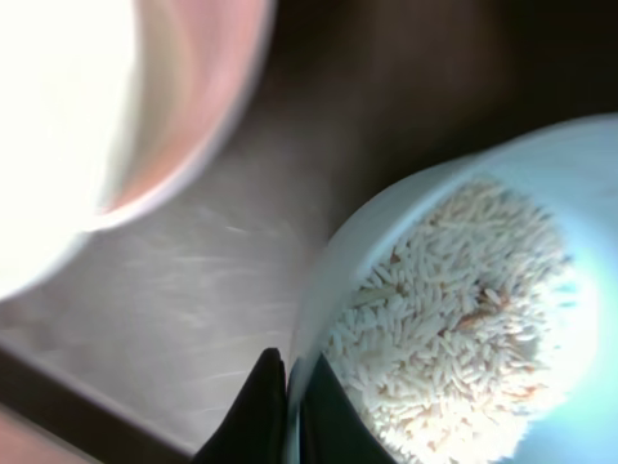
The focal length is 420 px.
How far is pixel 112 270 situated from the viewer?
5.71 inches

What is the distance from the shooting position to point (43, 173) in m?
0.138

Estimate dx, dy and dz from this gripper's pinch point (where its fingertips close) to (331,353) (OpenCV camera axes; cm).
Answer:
(1.3, 0.3, 3.6)

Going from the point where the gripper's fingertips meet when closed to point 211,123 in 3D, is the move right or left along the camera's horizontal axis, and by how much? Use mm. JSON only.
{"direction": "left", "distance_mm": 25}

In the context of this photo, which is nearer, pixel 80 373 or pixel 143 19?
pixel 143 19

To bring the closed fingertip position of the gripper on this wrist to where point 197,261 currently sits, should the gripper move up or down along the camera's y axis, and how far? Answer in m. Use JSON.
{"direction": "up", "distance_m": 0.024}

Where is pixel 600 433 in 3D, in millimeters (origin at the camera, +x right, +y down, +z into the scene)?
(88, 61, 131)

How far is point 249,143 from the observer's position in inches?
5.29

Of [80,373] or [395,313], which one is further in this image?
[80,373]

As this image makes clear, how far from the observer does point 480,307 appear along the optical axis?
0.433 feet

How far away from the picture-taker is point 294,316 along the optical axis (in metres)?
0.145

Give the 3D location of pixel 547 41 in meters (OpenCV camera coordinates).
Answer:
(0.070, -0.056, 0.126)

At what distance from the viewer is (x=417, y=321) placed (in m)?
0.131

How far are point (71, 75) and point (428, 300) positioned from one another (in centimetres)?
13.4

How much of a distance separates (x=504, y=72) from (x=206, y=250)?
109 mm

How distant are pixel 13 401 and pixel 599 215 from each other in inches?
8.42

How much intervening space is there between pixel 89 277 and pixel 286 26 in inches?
4.30

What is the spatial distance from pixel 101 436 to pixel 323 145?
139 mm

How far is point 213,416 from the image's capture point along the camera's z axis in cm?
15.5

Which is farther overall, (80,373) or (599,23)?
(80,373)

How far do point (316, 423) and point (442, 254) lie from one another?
0.268 feet

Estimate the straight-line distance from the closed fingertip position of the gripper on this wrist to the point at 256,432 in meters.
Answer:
0.036

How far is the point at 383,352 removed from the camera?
0.131m

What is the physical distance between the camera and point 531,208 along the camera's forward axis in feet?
0.425

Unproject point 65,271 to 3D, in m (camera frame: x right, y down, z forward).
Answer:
(-0.089, 0.014, 0.146)
